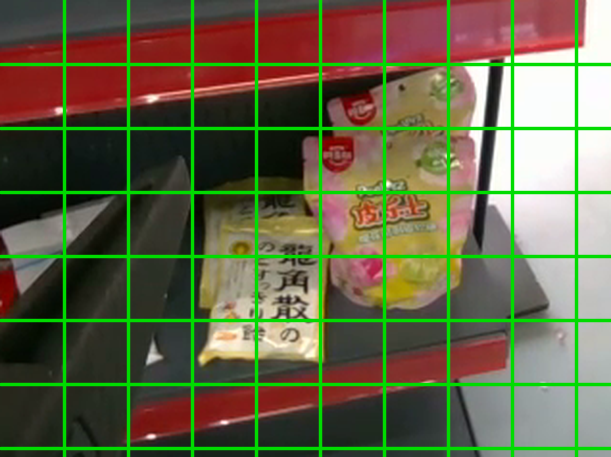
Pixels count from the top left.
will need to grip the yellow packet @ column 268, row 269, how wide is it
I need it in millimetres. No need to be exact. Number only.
120
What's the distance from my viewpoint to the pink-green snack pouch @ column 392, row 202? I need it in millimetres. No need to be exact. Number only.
654
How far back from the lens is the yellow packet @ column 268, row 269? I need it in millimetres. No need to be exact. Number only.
743
